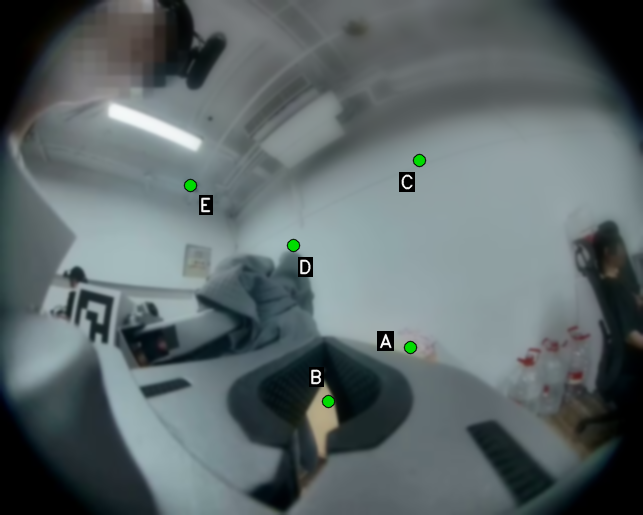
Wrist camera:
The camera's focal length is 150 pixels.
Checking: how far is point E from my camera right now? From the lens, point E is about 1.71 m away.
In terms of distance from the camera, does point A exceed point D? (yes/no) No
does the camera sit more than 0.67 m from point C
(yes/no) Yes
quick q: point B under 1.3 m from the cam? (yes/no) Yes
